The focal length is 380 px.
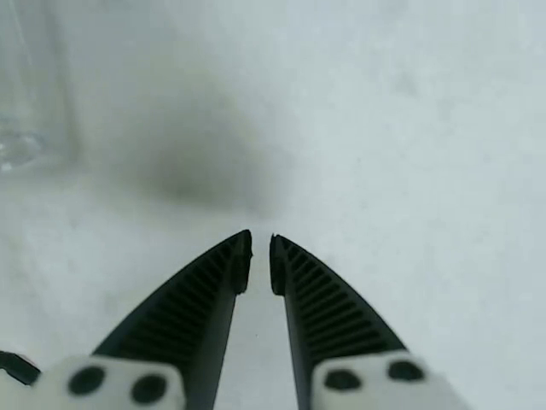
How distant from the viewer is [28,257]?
158 millimetres

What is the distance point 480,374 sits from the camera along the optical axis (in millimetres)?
169

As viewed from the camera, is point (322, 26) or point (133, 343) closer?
point (133, 343)

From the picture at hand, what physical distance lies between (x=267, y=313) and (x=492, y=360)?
0.10 metres

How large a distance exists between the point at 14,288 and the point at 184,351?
12.5cm

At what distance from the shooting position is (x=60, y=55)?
0.397 feet

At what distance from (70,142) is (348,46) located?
98 mm

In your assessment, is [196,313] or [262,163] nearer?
[196,313]

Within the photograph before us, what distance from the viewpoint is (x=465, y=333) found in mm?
159

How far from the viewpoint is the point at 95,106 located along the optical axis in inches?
5.02

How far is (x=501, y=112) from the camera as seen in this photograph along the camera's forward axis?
119 mm

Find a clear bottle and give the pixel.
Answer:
(26, 85)

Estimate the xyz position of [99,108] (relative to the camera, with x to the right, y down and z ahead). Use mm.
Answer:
(-60, -32, 128)

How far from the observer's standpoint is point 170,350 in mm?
85

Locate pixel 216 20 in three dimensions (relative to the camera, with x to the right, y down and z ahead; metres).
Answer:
(-0.018, -0.054, 0.113)

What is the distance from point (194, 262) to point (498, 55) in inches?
4.25

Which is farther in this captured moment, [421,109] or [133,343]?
[421,109]

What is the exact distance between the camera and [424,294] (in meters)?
0.15
